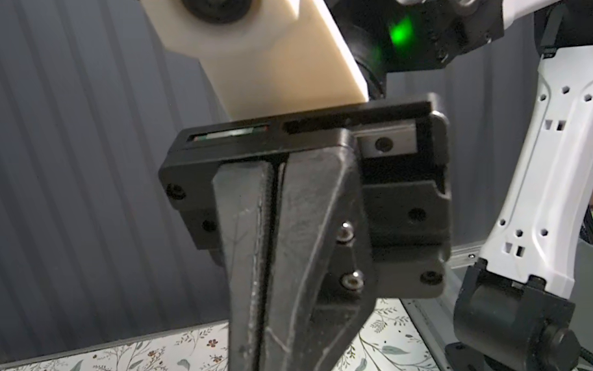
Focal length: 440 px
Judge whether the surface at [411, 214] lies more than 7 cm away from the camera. Yep
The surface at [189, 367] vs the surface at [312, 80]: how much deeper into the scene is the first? 43.7 cm
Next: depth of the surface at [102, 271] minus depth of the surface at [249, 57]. 55.4 cm
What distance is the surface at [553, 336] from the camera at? 37.0 cm
